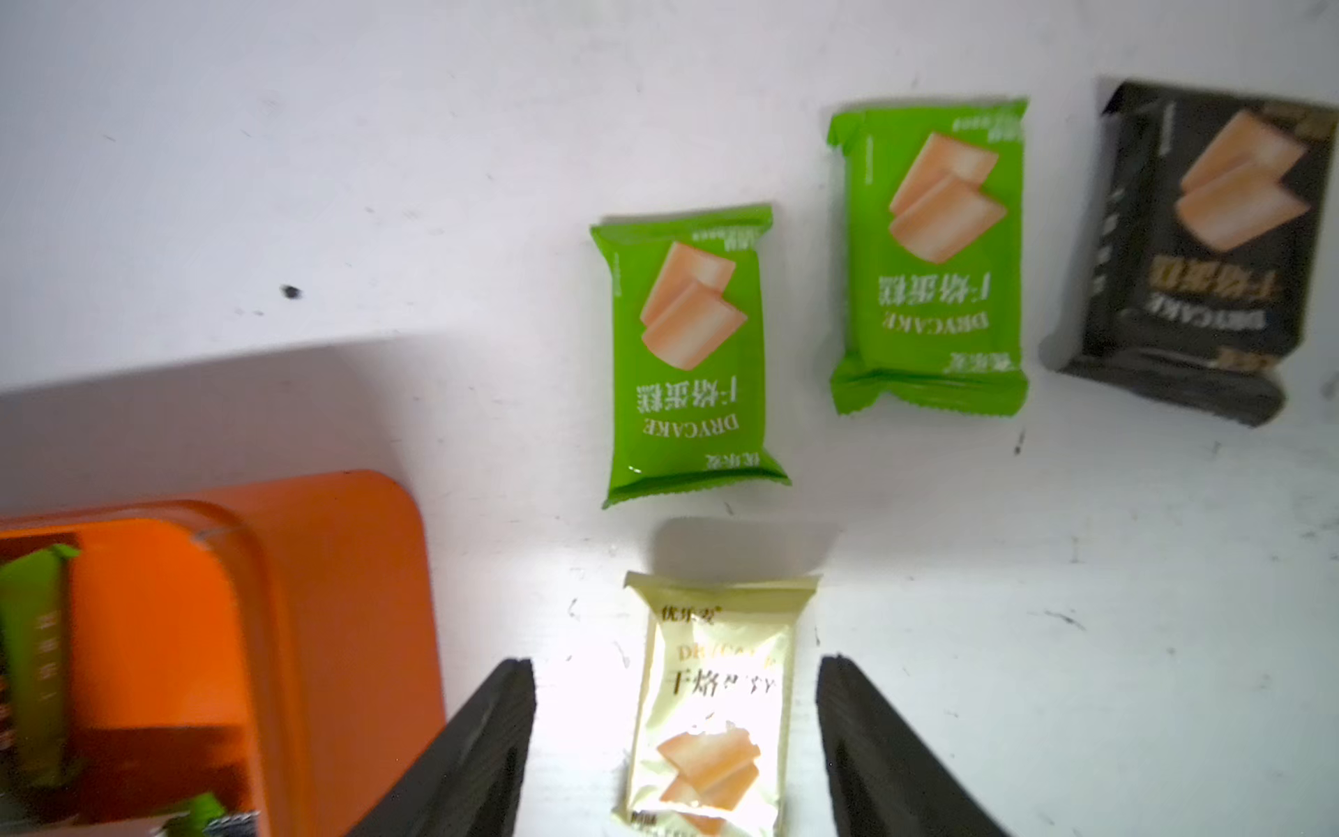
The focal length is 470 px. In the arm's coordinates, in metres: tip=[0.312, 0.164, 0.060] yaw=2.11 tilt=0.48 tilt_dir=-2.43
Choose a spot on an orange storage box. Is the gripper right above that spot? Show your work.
Orange storage box: pixel (258, 678)
Where the gripper would land: (683, 610)
Error right in the picture ≈ -0.087 m
Error up in the picture ≈ -0.001 m
Picture right, in the arm's axes = (cos(yaw), sin(yaw)) = (cos(2.11), sin(2.11)) = (-0.513, 0.858)
Picture up, in the arm's axes = (-sin(yaw), cos(yaw)) = (-0.858, -0.513)
Move = error right × picture right + error up × picture up = -0.087 × (-0.513, 0.858) + (-0.001) × (-0.858, -0.513) = (0.045, -0.074) m
New position = tip + move = (0.312, 0.164) + (0.045, -0.074) = (0.357, 0.090) m
Length of the move = √(0.045² + (-0.074)²) = 0.087 m
Lined up (within 0.02 m)? 0.087 ≥ 0.02, so no
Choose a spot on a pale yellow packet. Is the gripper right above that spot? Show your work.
Pale yellow packet: pixel (713, 716)
Where the gripper would land: (683, 610)
Error right in the picture ≈ 0.008 m
Error up in the picture ≈ -0.027 m
Picture right, in the arm's axes = (cos(yaw), sin(yaw)) = (cos(2.11), sin(2.11)) = (-0.513, 0.858)
Picture up, in the arm's axes = (-sin(yaw), cos(yaw)) = (-0.858, -0.513)
Move = error right × picture right + error up × picture up = 0.008 × (-0.513, 0.858) + (-0.027) × (-0.858, -0.513) = (0.019, 0.021) m
New position = tip + move = (0.312, 0.164) + (0.019, 0.021) = (0.331, 0.185) m
Length of the move = √(0.019² + 0.021²) = 0.028 m
Lined up (within 0.02 m)? 0.028 ≥ 0.02, so no
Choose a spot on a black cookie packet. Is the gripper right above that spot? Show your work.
Black cookie packet: pixel (1215, 190)
Where the gripper would land: (683, 610)
Error right in the picture ≈ 0.136 m
Error up in the picture ≈ 0.105 m
Picture right, in the arm's axes = (cos(yaw), sin(yaw)) = (cos(2.11), sin(2.11)) = (-0.513, 0.858)
Picture up, in the arm's axes = (-sin(yaw), cos(yaw)) = (-0.858, -0.513)
Move = error right × picture right + error up × picture up = 0.136 × (-0.513, 0.858) + 0.105 × (-0.858, -0.513) = (-0.160, 0.063) m
New position = tip + move = (0.312, 0.164) + (-0.160, 0.063) = (0.152, 0.227) m
Length of the move = √((-0.160)² + 0.063²) = 0.172 m
Lined up (within 0.02 m)? 0.172 ≥ 0.02, so no
